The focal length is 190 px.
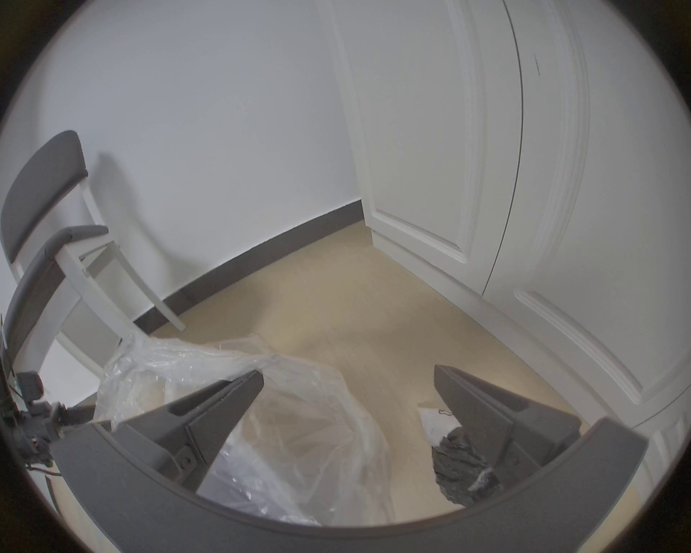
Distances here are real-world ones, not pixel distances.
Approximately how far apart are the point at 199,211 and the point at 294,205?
330 millimetres

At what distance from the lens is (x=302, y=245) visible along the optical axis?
0.731 m

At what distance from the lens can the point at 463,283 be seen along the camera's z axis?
1.075 ft

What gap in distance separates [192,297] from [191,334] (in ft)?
0.536

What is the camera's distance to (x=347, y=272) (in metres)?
0.570

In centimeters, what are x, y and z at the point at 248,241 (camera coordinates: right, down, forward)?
(-35.1, -13.1, 61.9)

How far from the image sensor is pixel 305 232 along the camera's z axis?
0.708 meters

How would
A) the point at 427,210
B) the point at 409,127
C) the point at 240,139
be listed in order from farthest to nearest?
1. the point at 240,139
2. the point at 427,210
3. the point at 409,127

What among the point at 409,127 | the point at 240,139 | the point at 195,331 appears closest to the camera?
the point at 409,127

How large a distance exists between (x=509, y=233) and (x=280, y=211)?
2.128 ft

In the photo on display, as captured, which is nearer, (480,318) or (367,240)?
(480,318)

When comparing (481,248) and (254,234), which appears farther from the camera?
(254,234)

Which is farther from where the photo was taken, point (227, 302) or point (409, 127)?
point (227, 302)

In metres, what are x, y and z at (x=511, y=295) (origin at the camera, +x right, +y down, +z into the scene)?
(0.265, 0.029, 0.235)

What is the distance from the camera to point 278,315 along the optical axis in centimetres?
49.6

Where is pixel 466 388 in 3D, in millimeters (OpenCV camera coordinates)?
(51, 47, 63)

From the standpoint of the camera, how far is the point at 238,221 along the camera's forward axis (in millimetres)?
568

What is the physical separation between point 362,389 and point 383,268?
0.343 meters

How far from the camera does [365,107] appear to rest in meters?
0.303

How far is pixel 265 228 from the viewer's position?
0.628 metres

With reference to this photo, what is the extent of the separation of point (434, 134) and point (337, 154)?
0.480 meters

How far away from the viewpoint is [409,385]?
297 mm

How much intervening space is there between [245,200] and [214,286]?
0.342 metres
